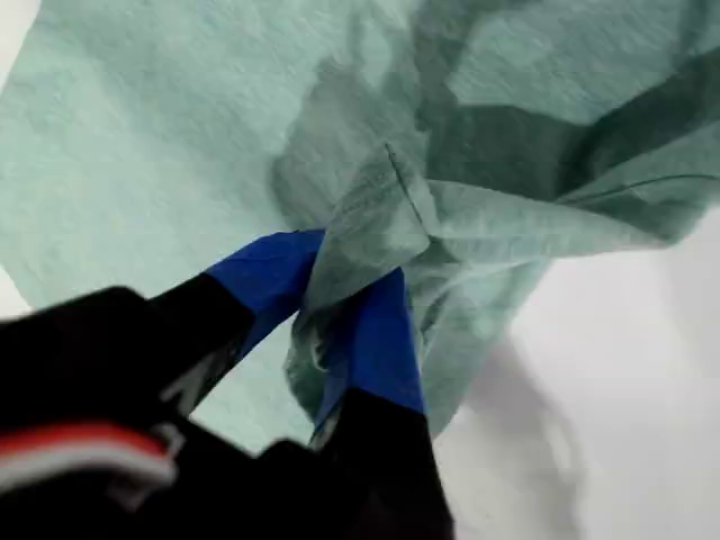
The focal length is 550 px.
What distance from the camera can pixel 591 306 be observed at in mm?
201

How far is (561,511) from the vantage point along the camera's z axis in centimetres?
23.9

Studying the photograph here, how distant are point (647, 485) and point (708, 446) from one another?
0.03 meters

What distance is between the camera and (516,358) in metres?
0.22

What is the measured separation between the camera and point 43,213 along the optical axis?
0.937 feet

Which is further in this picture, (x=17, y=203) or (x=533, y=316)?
(x=17, y=203)

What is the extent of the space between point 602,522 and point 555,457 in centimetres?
3.5

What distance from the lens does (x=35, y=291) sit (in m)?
0.31

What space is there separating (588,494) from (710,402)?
0.06 meters

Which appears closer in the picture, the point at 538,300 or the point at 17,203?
the point at 538,300

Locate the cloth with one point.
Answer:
[383, 215]

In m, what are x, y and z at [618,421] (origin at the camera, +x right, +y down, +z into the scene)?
(0.101, 0.058, 0.215)

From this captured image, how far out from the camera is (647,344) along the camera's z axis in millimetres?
199

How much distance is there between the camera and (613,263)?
0.19 meters

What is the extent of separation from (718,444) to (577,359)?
58 millimetres

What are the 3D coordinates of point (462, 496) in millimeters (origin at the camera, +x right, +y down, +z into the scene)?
(49, 104, 256)

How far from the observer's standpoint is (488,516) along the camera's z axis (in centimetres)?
25.5
